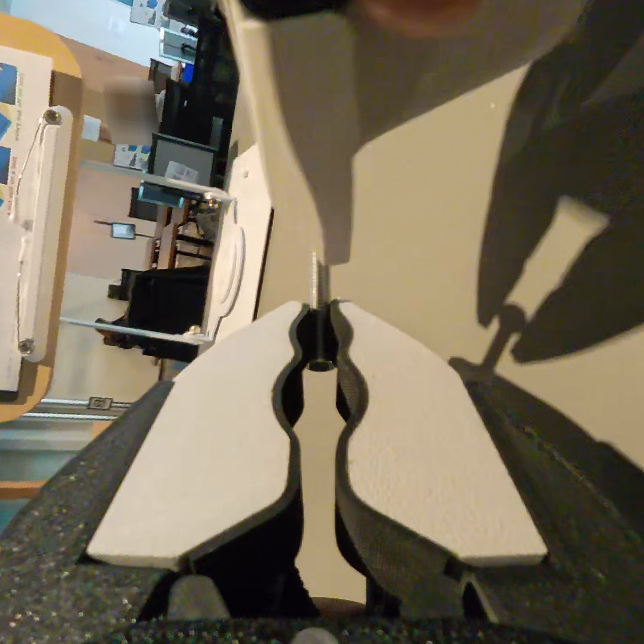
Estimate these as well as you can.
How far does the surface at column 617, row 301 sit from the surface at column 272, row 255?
26 cm
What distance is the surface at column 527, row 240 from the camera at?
14 cm
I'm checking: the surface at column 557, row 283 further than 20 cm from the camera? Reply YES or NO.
NO
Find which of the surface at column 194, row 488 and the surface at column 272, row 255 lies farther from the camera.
the surface at column 272, row 255
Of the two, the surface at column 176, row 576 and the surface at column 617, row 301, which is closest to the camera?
the surface at column 176, row 576
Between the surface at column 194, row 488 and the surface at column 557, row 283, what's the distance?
11 cm
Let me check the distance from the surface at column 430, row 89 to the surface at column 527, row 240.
7 cm
